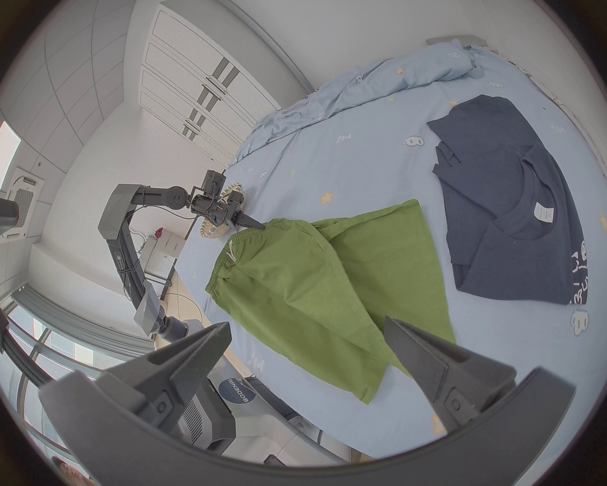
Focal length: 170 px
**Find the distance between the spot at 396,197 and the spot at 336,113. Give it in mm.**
Best guess: 542 mm.

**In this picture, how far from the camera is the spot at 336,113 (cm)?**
Roughly 57.5 cm from the viewpoint.

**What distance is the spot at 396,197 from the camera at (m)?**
0.275 m, roughly.

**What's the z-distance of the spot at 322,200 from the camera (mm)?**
About 391 mm from the camera.

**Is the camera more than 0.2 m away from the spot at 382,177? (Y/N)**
Y

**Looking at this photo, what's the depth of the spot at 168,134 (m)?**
Looks like 1.760 m.

